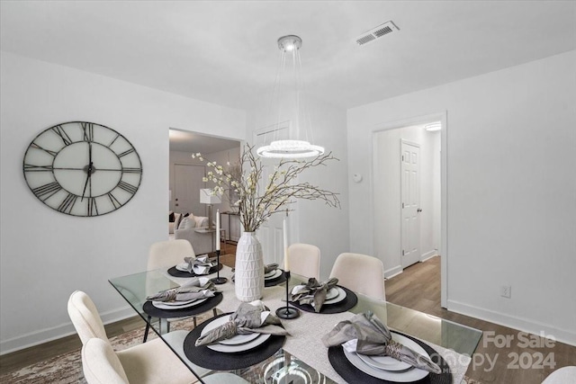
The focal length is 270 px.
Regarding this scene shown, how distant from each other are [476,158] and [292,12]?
7.54 feet

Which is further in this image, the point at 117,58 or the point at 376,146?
the point at 376,146

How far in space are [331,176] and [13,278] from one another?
10.7 ft

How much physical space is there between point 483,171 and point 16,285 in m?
4.35

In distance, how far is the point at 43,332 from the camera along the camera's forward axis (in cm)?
230

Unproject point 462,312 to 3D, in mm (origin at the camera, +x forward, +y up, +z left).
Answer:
(2816, -1267, -1829)

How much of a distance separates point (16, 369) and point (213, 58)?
2.82 meters

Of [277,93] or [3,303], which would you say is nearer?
[3,303]

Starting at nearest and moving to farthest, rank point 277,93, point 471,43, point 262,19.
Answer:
point 262,19 < point 471,43 < point 277,93

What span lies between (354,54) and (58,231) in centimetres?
304

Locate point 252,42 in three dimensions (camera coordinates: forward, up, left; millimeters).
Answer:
(2068, 1152, 274)

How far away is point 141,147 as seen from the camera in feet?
9.48

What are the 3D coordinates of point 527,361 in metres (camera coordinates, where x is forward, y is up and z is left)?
(2.06, -1.30, -1.84)

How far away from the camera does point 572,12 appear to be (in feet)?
5.73

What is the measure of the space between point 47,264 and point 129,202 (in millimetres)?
825

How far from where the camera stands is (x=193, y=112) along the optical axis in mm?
3295

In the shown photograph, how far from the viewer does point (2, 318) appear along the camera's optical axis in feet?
7.06

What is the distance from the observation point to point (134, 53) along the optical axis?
222 cm

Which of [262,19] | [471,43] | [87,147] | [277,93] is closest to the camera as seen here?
[262,19]

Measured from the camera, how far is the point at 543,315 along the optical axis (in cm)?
238

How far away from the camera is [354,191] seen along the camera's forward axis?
374cm

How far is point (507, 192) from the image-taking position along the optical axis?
8.45ft
